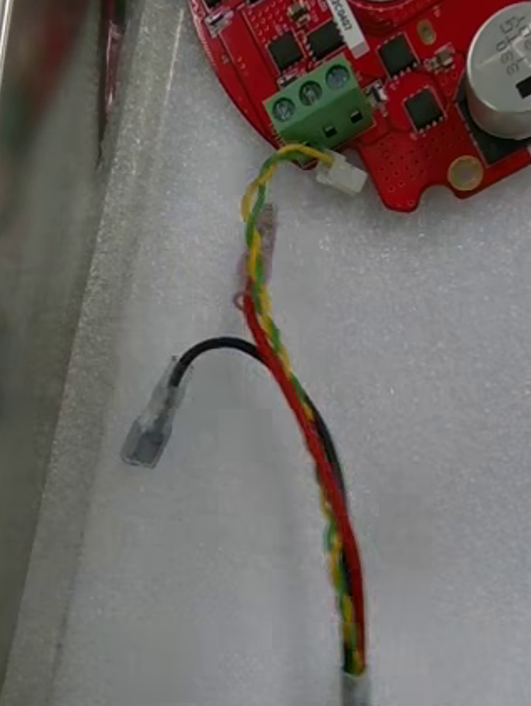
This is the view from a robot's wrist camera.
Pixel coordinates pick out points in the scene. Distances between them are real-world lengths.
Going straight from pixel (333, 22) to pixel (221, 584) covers 10.8cm.
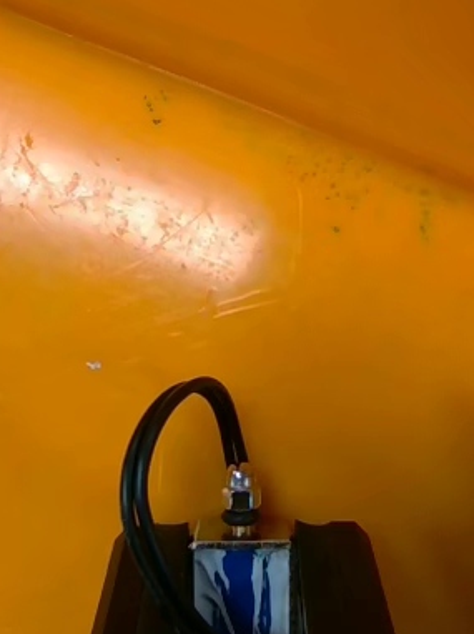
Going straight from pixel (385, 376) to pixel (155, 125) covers 6.1cm.
